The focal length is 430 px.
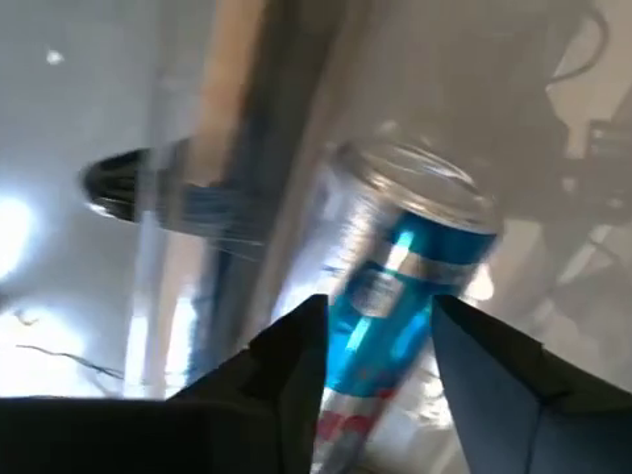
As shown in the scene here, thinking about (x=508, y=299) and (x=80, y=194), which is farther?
(x=80, y=194)

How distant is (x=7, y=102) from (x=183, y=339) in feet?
0.451

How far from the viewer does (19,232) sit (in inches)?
9.50

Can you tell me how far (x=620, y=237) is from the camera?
13.4cm

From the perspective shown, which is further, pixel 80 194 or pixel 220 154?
pixel 80 194

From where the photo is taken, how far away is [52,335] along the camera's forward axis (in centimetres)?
26.7

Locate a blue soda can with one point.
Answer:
(387, 257)

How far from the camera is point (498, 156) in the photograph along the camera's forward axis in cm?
13.9

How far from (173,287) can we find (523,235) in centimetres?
14.6

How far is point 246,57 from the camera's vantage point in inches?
5.73

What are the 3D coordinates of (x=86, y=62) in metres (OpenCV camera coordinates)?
(-0.095, -0.073, 0.184)

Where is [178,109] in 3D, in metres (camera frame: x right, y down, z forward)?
(-0.054, -0.050, 0.174)

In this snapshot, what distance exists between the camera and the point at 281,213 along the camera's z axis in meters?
0.177

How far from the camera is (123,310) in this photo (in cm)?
23.2

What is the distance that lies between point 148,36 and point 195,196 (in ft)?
0.211

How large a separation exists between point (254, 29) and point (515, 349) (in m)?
0.124

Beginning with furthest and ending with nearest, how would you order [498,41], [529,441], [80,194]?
[80,194]
[498,41]
[529,441]

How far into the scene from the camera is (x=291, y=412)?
6.5 cm
